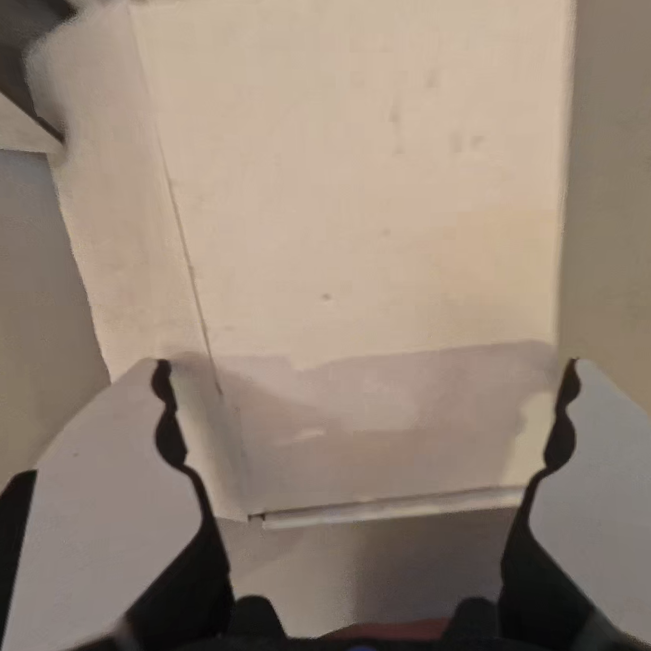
<question>So how far away from us is the spot at (248, 280) in this picture (centimetres)? Roughly is fine. Reply in plain English.</question>
<answer>About 13 cm.</answer>
<question>The spot at (617, 467) is how far from the camera (centimetres)? Roughly is fine. Reply in plain English.</question>
<answer>About 7 cm.</answer>
<question>In this picture, how far from the camera is the spot at (217, 145) (centimetres)? Roughly is fine. Reply in plain English.</question>
<answer>I'd estimate 12 cm.</answer>
<question>What's the spatial distance between the spot at (330, 513) and the spot at (217, 145) (centimetres)? Roughly is fine. Reply in plain English.</question>
<answer>Somewhere around 11 cm.</answer>
<question>The spot at (330, 513) — depth (centimetres)? Roughly is fine. Reply in plain English.</question>
<answer>Depth: 14 cm.</answer>
<question>Given 9 cm, is the spot at (557, 613) nearer the camera than that? Return a boolean.</question>
<answer>true</answer>
